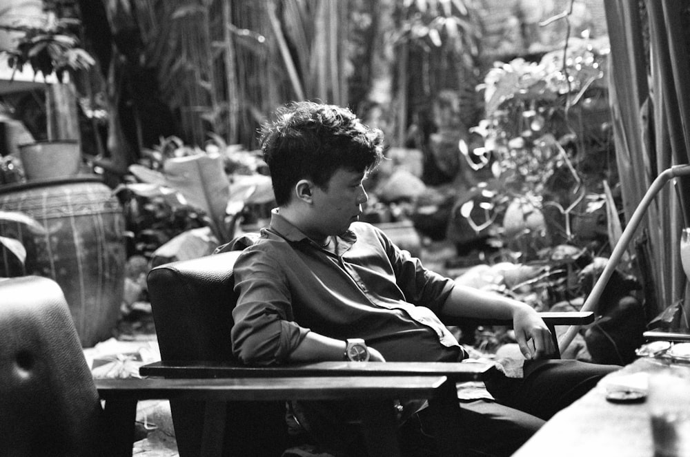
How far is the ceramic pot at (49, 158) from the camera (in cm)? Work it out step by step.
Endpoints: (21, 162), (81, 156)
Actual size ≈ 37.6 cm
Size in pixels = √((81 − 21)² + (162 − 156)²) = 60 px
Focal length ≈ 750 px
Depth = focal length × actual size / size in pixels = 750 × 37.6 / 60 = 470.0 cm
